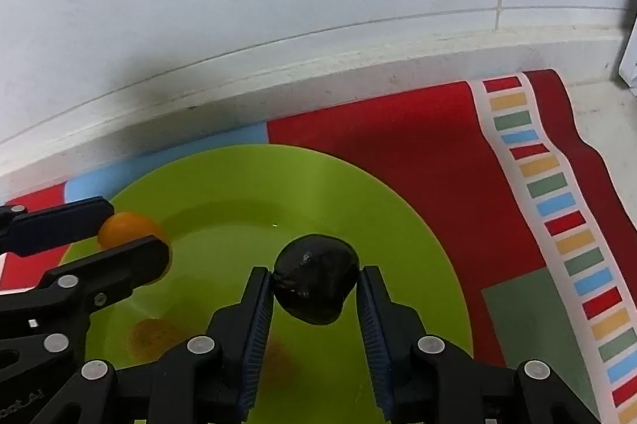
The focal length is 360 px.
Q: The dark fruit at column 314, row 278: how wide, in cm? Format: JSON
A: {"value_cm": 2.6}
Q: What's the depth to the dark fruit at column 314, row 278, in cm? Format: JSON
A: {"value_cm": 10.9}
